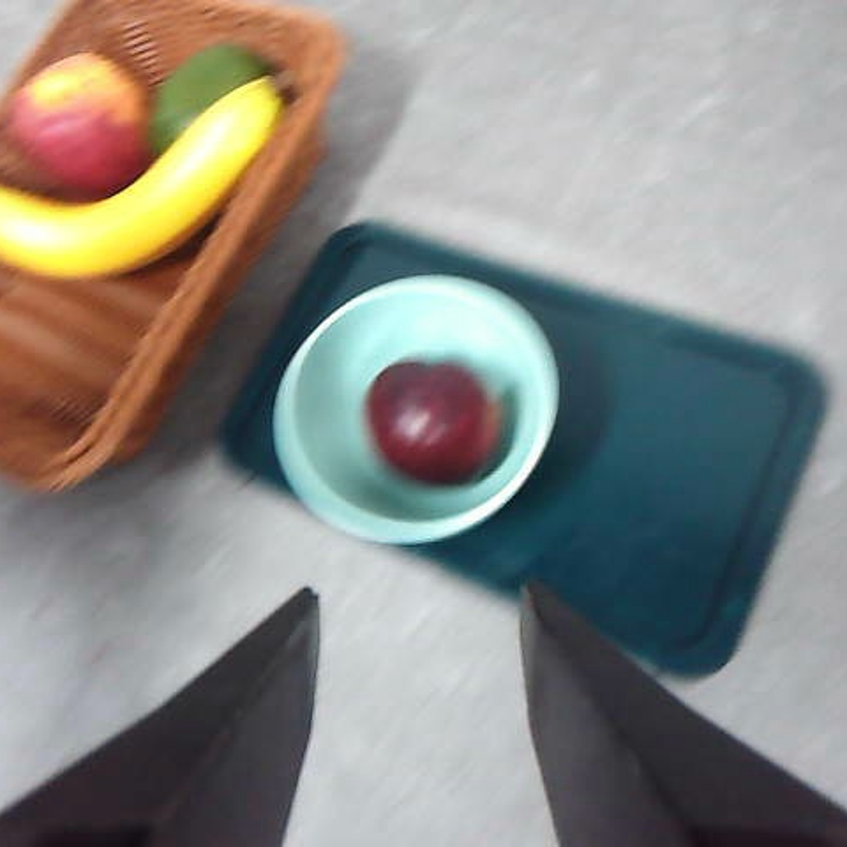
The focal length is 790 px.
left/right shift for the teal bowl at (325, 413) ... 4.3 cm left
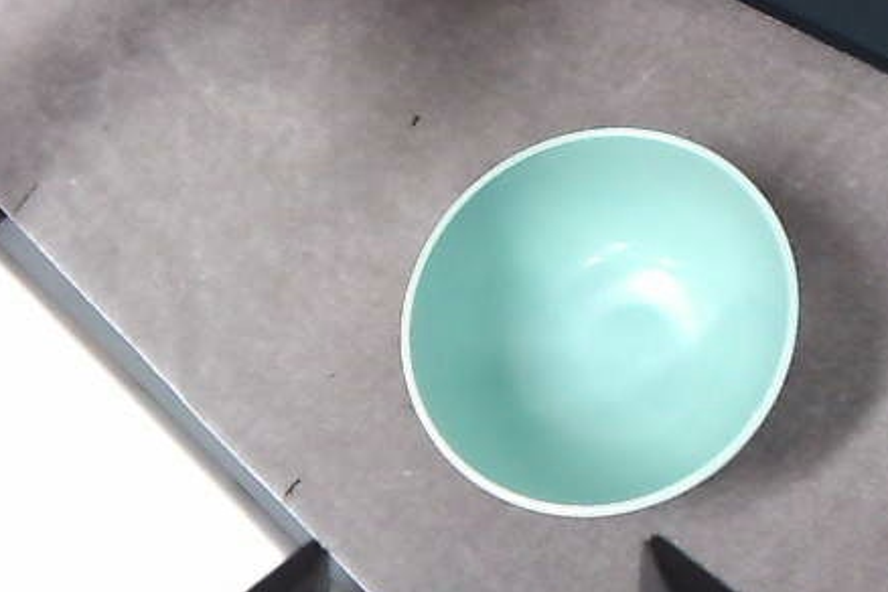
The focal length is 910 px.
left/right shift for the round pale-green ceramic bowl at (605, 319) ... 4.4 cm right
